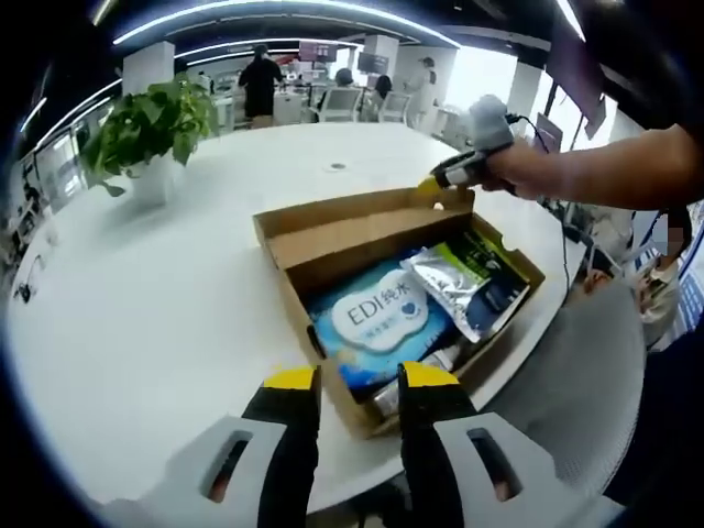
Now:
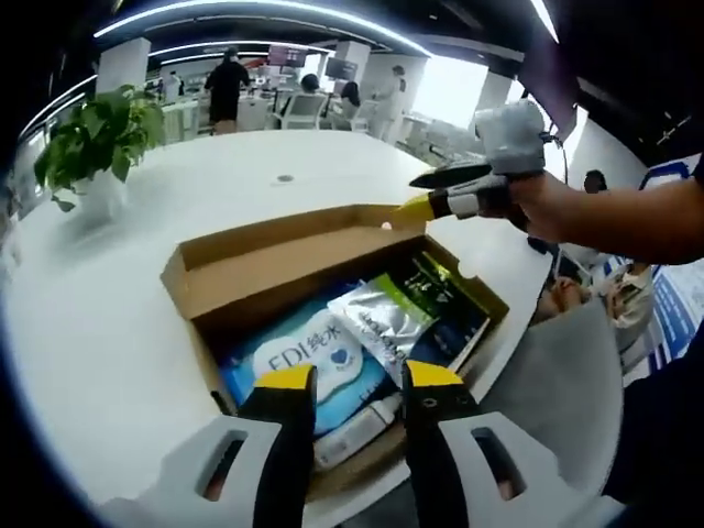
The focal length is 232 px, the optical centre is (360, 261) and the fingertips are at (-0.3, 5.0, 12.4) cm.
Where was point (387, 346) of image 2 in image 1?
[449, 298]
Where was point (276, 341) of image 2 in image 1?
[353, 295]
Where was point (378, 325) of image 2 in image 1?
[441, 281]
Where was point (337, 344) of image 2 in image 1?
[406, 298]
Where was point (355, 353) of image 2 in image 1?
[422, 306]
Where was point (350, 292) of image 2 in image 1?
[415, 255]
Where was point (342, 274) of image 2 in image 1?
[408, 240]
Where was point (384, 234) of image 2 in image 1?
[438, 212]
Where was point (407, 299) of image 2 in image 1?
[462, 264]
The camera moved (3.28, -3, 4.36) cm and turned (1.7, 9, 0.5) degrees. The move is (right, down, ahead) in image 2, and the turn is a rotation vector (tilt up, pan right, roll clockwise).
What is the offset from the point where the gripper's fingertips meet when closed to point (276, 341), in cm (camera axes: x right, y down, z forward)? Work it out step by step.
In image 1: (353, 295)
Lens distortion: too large to triangulate
Depth ≈ 19.7 cm
Right of the camera ≈ -7.8 cm
Down from the camera ≈ 7.4 cm
From the fingertips = (right, down, depth) − fingertips = (-7.8, 7.4, 19.7) − (-0.3, 5.0, 12.4) = (-7.5, 2.4, 7.3) cm
Between the fingers? no
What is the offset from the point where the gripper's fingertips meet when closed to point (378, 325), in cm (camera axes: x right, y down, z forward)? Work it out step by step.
In image 1: (441, 281)
Lens distortion: small
With the camera's turn undone = (441, 281) rotated by (-1.7, -9, -0.5) degrees = (402, 286)
Parallax in y = 286 − 325 = -39 px
Pixels from centre = 286 − 261 = 25 px
Depth = (focal length × move down − pixels from centre × move ahead) ÷ parallax = (232 × (-3) − 25 × 4.36) ÷ (-39) = (-696 − 109) ÷ (-39) = -805 ÷ (-39) = 20.6 cm
Right of the camera = (x − centre x) × depth ÷ focal length = (378 − 360) × 20.6 ÷ 232 = 1.6 cm
Down from the camera = (y − centre y) × depth ÷ focal length = (325 − 261) × 20.6 ÷ 232 = 5.7 cm
From the fingertips = (right, down, depth) − fingertips = (1.6, 5.7, 20.6) − (-0.3, 5.0, 12.4) = (1.9, 0.7, 8.2) cm
Between the fingers? no
